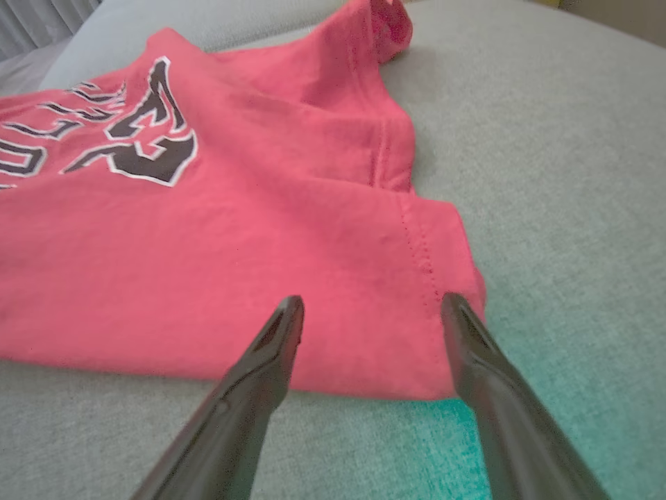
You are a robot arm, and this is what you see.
**Question:** Depth to pixel (x=602, y=160), please. In centimeters, please. Roughly is fine.
**Answer:** 15 cm.

**Question:** Depth to pixel (x=590, y=248), please. In centimeters, please. Roughly is fine.
**Answer:** 12 cm.

**Question:** Depth to pixel (x=57, y=377), please. In centimeters, please. Roughly is fine.
**Answer:** 13 cm.

